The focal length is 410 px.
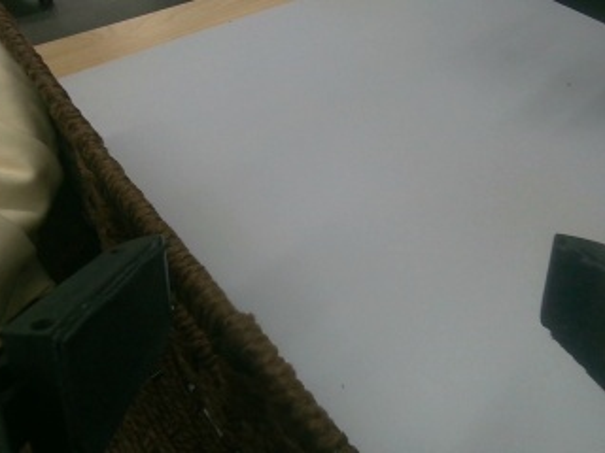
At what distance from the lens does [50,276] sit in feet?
0.732

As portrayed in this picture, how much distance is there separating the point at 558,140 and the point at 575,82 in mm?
112

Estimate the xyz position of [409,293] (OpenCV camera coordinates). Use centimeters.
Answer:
(6.6, 4.2, 25.2)

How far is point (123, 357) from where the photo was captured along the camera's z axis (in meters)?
0.072

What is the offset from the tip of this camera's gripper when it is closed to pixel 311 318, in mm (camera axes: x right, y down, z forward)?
(-7, 46, 124)

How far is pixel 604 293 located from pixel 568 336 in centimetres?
1.3

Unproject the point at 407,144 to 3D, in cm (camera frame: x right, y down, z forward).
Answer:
(8.7, -6.8, 33.8)

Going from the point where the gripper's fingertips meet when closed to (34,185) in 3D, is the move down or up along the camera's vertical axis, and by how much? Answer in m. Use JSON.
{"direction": "up", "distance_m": 0.026}

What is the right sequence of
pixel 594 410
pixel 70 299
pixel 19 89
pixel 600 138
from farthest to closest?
pixel 600 138 → pixel 594 410 → pixel 19 89 → pixel 70 299

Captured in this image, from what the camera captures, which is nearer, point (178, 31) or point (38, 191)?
point (38, 191)

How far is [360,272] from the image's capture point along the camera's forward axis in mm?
259

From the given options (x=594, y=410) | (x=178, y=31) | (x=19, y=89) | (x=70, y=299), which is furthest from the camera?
(x=178, y=31)

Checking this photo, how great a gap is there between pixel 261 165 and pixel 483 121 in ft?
0.678

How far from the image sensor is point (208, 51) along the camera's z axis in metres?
0.397

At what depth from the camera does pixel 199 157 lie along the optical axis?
1.018 feet

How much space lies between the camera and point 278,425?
4.49 inches

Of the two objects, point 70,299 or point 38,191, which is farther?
point 38,191

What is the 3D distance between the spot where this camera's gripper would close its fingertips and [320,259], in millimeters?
150

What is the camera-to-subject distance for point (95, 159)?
0.498 ft

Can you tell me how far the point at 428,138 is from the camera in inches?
13.55

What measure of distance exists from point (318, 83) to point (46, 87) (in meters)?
0.255

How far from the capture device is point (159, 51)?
1.281 feet

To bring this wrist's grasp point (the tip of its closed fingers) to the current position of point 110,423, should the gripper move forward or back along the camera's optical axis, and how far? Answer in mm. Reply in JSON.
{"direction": "back", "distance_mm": 46}

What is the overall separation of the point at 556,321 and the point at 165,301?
83mm

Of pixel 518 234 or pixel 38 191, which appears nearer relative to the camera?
pixel 38 191

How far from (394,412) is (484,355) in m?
0.065

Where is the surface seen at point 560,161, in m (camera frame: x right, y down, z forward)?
(0.218, -0.055, 0.340)
